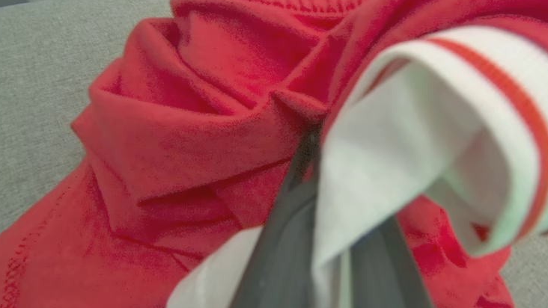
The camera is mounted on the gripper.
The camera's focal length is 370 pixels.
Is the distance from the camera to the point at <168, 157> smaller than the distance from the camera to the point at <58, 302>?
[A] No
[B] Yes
[B]
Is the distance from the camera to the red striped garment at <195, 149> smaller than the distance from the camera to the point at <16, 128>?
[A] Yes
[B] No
[A]
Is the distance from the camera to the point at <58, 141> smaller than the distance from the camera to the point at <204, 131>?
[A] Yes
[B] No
[B]
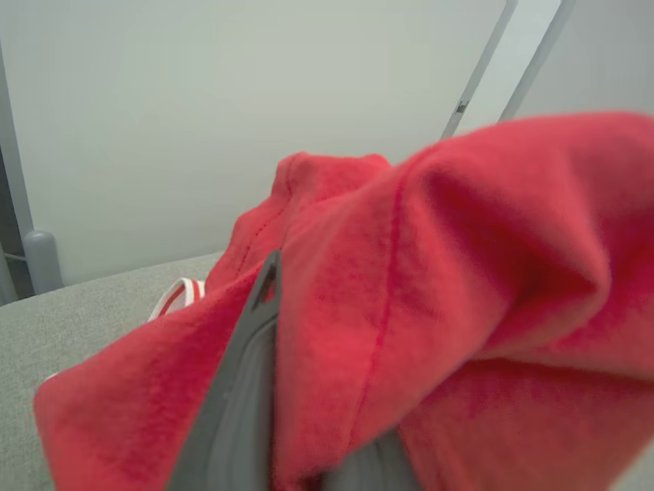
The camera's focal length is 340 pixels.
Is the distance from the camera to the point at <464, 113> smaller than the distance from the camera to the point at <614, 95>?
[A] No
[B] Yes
[A]
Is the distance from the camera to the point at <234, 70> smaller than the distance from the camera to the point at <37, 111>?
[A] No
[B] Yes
[A]
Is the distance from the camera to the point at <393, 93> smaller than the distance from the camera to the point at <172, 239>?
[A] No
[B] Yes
[A]
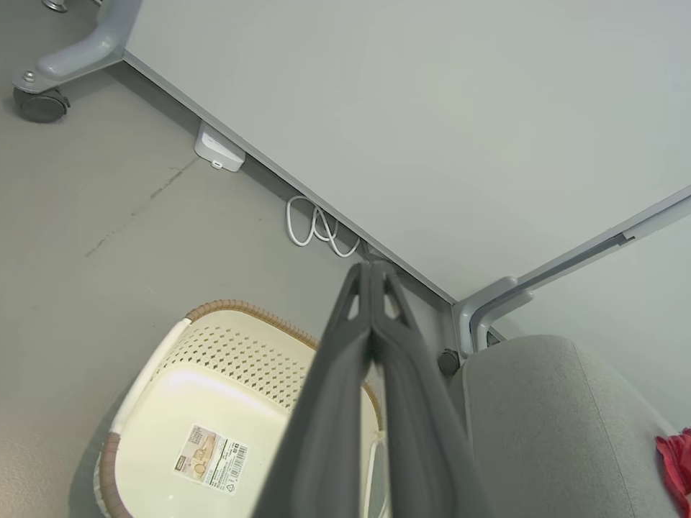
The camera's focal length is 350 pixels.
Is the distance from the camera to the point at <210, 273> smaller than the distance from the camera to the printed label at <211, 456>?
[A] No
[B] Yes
[A]
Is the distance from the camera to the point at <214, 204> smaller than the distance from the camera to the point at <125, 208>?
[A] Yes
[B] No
[B]
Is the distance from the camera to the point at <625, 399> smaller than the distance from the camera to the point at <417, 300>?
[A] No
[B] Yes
[B]
